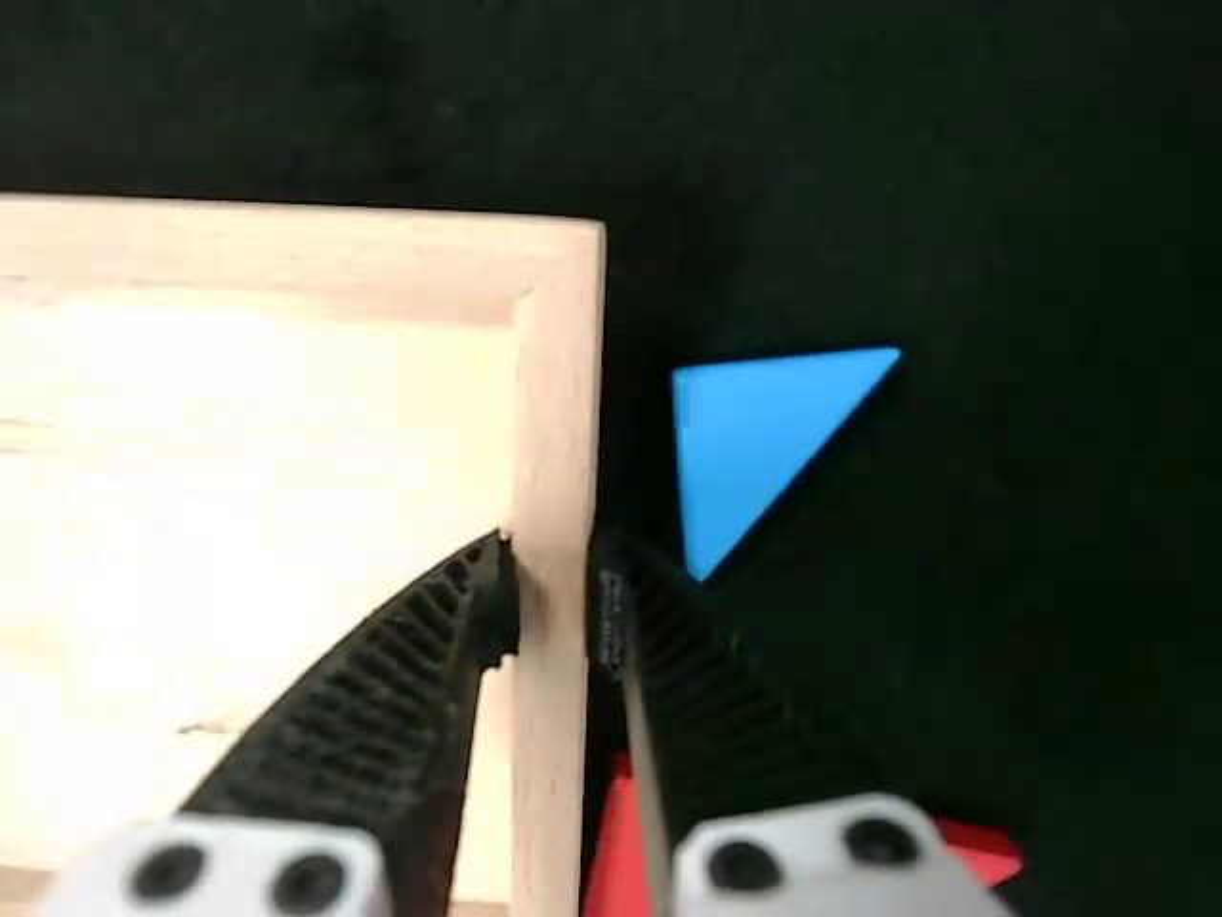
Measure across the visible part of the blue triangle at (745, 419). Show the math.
Actual size ≈ 2.4 cm
Edges: (688, 369), (800, 467)
Size in the image = √((800 − 688)² + (467 − 369)²) = 149 px
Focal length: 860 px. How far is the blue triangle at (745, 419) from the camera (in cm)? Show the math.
Distance from the camera = focal length × actual size / size in the image = 860 × 2.4 / 149 = 13.9 cm
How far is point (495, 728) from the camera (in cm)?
14.5
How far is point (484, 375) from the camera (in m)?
0.130
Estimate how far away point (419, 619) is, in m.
0.109
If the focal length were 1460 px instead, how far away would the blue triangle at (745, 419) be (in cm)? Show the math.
Distance from the camera = focal length × actual size / size in the image = 1460 × 2.4 / 149 = 23.5 cm
